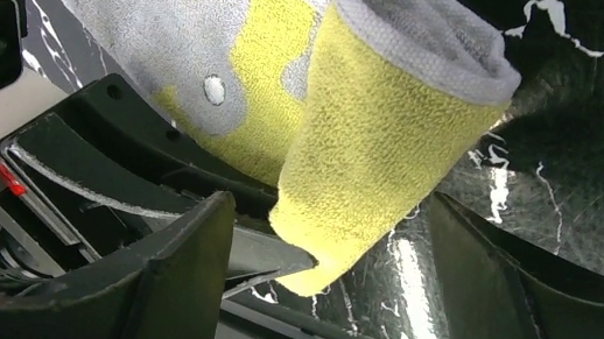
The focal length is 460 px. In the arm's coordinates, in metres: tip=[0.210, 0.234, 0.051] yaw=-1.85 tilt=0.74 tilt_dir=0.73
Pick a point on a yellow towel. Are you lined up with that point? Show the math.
Yellow towel: at (413, 78)
Where the gripper would land if lowered vertically: (393, 155)
Error right in the image ~ 0.024 m
Error up in the image ~ 0.047 m
Image right, in the arm's axes = (cos(yaw), sin(yaw)) = (cos(-1.85), sin(-1.85)) = (-0.276, -0.961)
Image up, in the arm's axes = (-sin(yaw), cos(yaw)) = (0.961, -0.276)
Move = error right * image right + error up * image up = 0.024 * (-0.276, -0.961) + 0.047 * (0.961, -0.276) = (0.039, -0.036) m
Target = tip + move = (0.210, 0.234) + (0.039, -0.036) = (0.249, 0.198) m
Length of the move = sqrt(0.039**2 + (-0.036)**2) = 0.053 m
Lined up (within 0.02 m)? 0.053 >= 0.02, so no
